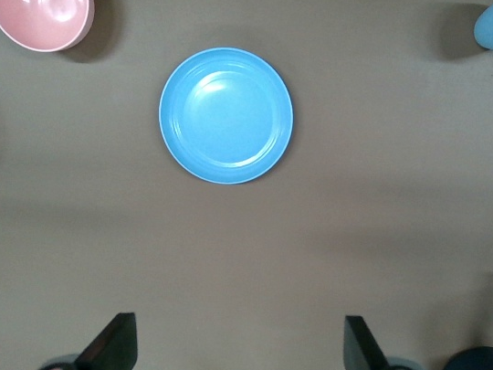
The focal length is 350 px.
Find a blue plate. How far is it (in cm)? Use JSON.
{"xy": [225, 104], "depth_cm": 53.7}
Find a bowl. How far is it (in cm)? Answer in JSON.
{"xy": [44, 11], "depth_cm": 50.2}
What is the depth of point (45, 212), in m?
0.59
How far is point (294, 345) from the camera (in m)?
0.65
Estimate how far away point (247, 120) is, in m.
0.54
